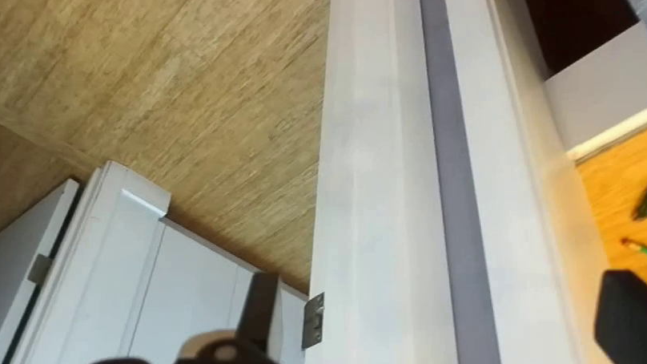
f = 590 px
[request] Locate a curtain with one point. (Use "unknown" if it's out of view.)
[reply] unknown
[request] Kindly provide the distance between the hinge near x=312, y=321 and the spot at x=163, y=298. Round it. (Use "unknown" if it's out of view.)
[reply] 53 in
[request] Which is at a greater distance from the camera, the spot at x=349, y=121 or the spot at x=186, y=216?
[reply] The spot at x=186, y=216
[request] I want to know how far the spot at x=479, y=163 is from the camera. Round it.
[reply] 25 in
